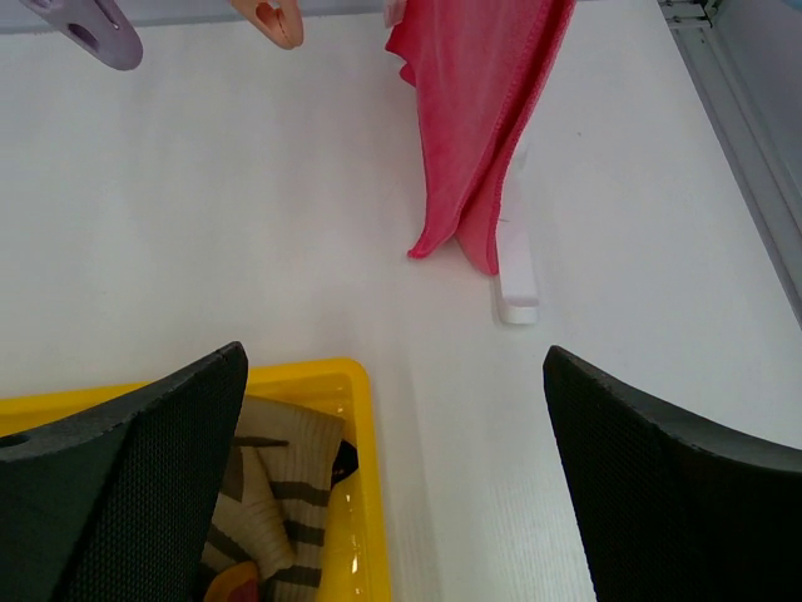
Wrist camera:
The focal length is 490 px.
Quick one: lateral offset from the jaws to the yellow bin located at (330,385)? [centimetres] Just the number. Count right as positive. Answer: -4.9
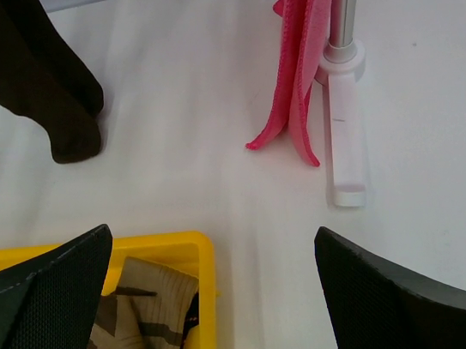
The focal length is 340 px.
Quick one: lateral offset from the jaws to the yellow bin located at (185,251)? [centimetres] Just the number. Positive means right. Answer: -2.7
